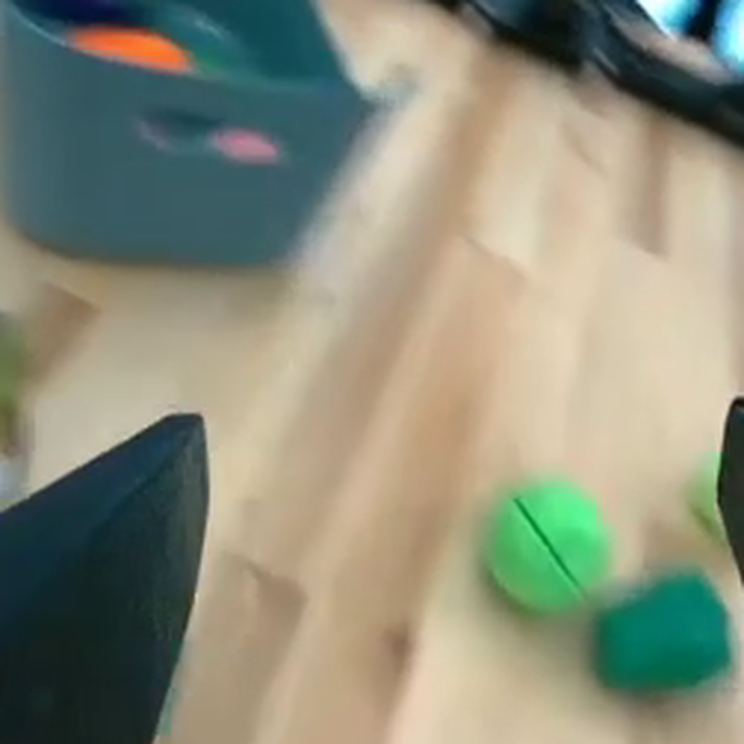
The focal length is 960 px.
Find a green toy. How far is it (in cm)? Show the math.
Pixel: (547, 535)
Opposite edges: (503, 591), (593, 502)
Size in the image = sqrt((593 - 503)^2 + (591 - 502)^2) = 127 px
Actual size ≈ 5.0 cm
Depth = focal length * actual size / size in the image = 960 * 5.0 / 127 = 37.8 cm
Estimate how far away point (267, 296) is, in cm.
47.1
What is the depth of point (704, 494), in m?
0.466
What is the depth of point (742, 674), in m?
0.401
